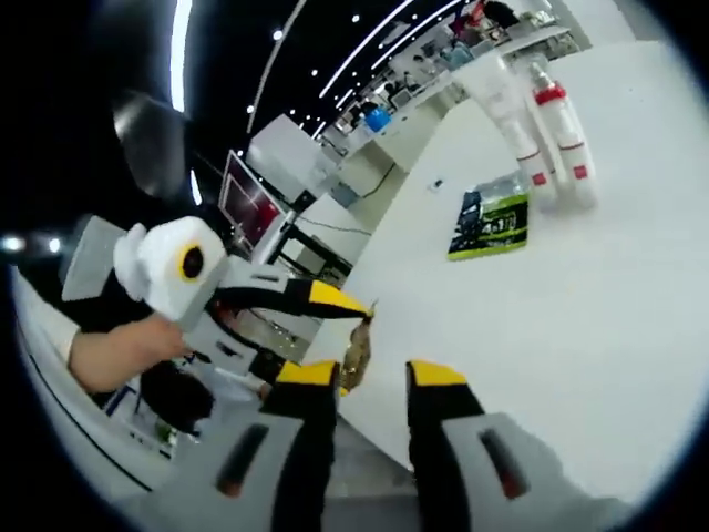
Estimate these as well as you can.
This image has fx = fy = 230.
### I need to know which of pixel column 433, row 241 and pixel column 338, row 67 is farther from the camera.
pixel column 338, row 67

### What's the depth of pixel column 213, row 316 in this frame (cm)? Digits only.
15.0

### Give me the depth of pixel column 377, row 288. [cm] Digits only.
40.3

